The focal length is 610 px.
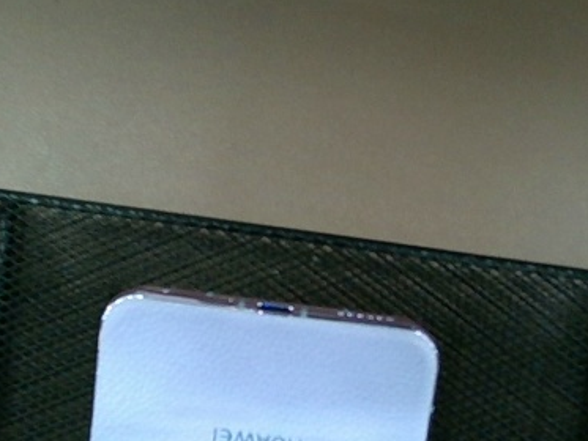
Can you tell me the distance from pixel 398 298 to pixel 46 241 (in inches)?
5.47

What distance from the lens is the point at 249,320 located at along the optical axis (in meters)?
0.13

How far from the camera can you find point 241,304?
0.430ft

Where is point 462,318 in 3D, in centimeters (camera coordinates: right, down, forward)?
(6.6, 3.9, 23.6)

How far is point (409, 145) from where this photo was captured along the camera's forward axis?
0.788ft

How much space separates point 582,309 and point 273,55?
0.16 metres

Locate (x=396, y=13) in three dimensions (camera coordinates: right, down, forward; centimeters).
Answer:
(4.0, -8.1, 24.3)

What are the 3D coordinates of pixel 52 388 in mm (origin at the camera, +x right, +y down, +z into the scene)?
(-95, 66, 237)

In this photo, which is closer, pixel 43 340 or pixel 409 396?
pixel 409 396

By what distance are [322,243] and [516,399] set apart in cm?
9.8

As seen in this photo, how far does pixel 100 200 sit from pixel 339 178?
0.310ft

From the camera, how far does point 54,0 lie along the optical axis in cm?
24.4

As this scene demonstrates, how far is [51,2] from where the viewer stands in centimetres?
24.4

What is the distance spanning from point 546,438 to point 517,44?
0.16 metres

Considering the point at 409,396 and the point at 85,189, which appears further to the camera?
the point at 85,189

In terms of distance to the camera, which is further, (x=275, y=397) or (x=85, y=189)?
(x=85, y=189)

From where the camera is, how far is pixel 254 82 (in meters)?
0.24

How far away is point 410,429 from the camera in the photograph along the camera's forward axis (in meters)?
0.13

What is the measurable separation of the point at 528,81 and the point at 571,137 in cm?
2.8

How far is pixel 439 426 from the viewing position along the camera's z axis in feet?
0.77

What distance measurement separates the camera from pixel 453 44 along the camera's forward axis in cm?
24.2
